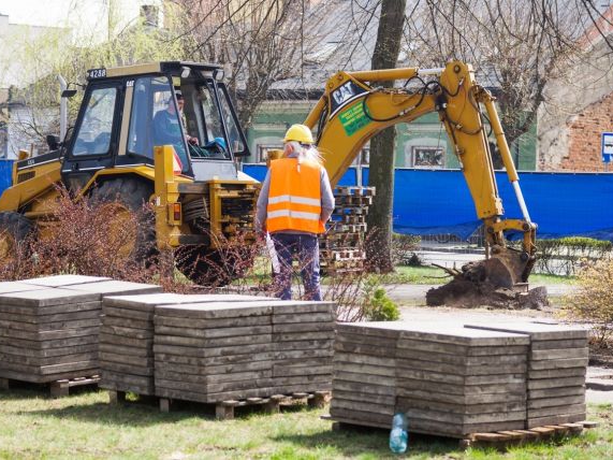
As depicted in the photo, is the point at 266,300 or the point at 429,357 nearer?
the point at 429,357

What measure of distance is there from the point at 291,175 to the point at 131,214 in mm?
3499

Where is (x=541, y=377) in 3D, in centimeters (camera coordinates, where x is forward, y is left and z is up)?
(865, -147, -92)

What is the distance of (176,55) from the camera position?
3857cm

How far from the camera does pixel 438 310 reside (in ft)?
59.3

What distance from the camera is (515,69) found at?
1435 inches

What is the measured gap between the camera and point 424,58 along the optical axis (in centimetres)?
3210

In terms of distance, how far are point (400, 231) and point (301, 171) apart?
1868cm

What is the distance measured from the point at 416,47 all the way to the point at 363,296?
1773 cm

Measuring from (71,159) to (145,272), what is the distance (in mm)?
5379

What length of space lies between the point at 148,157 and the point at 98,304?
7134 millimetres

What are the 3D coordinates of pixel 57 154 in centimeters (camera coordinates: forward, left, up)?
(1917, 344, 105)

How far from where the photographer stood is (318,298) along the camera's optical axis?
1280 cm

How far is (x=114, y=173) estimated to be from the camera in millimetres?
17758

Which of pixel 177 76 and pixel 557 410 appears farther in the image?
pixel 177 76

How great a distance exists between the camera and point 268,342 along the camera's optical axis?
952 centimetres

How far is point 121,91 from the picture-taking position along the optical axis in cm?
1782

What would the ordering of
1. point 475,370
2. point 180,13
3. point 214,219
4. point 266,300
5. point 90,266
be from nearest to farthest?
point 475,370 < point 266,300 < point 90,266 < point 214,219 < point 180,13

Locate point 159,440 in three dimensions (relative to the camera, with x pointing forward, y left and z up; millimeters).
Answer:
(8650, 918, -1310)

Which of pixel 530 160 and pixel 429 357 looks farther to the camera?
pixel 530 160

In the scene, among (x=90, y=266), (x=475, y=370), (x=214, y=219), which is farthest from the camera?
(x=214, y=219)

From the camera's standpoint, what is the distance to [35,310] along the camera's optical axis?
10324mm

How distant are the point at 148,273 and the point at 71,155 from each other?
527 cm
